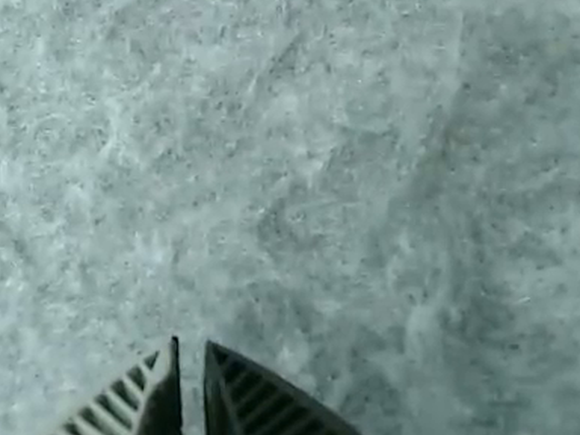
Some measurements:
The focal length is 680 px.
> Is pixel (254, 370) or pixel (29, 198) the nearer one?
Pixel (254, 370)
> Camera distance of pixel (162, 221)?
17.1 centimeters
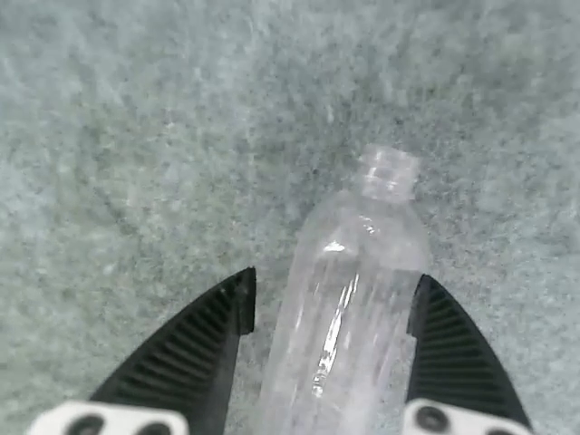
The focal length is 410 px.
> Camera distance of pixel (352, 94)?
14.9 centimeters
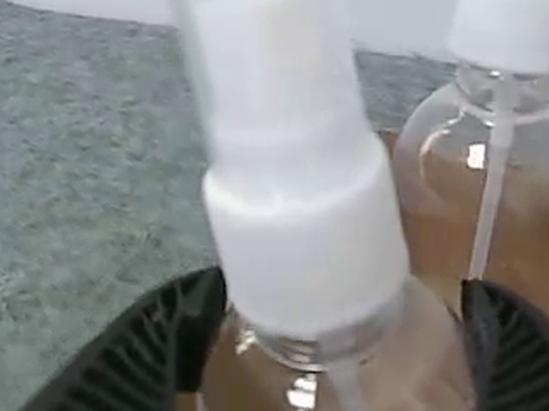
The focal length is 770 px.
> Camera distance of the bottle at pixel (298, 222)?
8.6 centimeters
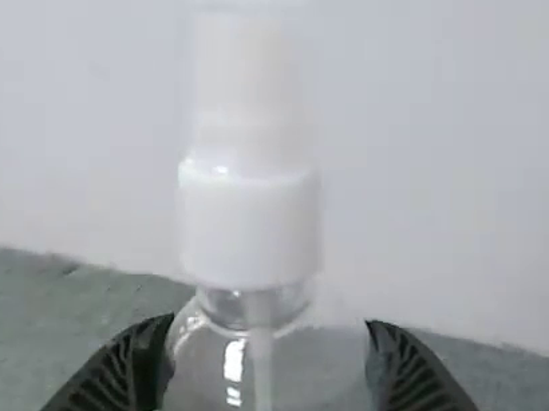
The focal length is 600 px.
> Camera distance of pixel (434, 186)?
51.8 centimeters
